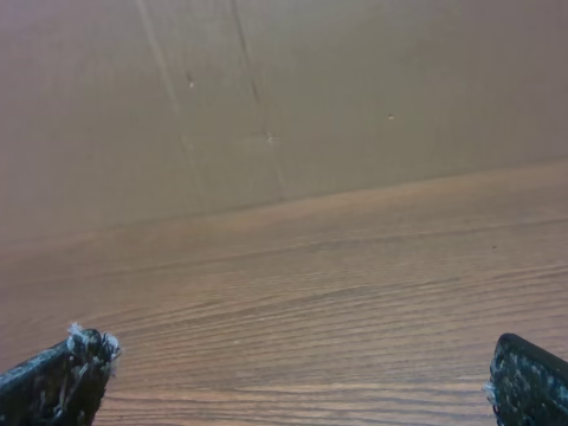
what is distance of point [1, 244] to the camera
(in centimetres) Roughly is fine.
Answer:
83 cm
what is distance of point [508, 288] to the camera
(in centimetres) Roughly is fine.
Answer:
35 cm
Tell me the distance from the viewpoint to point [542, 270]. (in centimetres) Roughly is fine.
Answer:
36 cm
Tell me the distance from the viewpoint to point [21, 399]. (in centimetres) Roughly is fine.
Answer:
7 cm
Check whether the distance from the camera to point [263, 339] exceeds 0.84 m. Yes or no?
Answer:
no
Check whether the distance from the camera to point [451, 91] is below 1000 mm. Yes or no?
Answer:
yes
